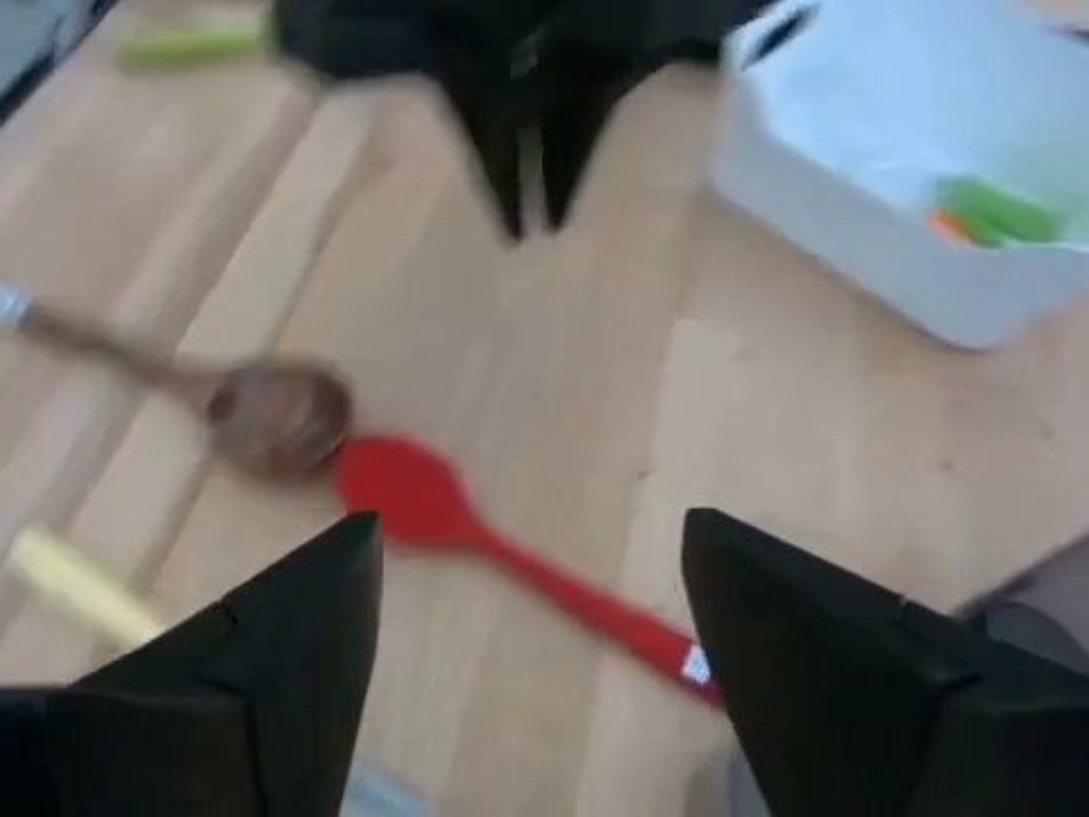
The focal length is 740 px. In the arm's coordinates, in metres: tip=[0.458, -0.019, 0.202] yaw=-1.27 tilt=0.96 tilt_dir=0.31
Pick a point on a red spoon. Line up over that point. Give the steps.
Red spoon: pixel (479, 534)
Spot straight below the gripper: (490, 765)
Gap right in the image ≈ -0.003 m
Gap up in the image ≈ 0.084 m
Image right, in the arm's axes = (cos(yaw), sin(yaw)) = (cos(-1.27), sin(-1.27)) = (0.296, -0.955)
Image up, in the arm's axes = (-sin(yaw), cos(yaw)) = (0.955, 0.296)
Move = gap right × image right + gap up × image up = -0.003 × (0.296, -0.955) + 0.084 × (0.955, 0.296) = (0.079, 0.028) m
Target = tip + move = (0.458, -0.019) + (0.079, 0.028) = (0.537, 0.009) m
Distance to move = √(0.079² + 0.028²) = 0.084 m
Lined up before the move (within 0.02 m)? 0.084 ≥ 0.02, so no
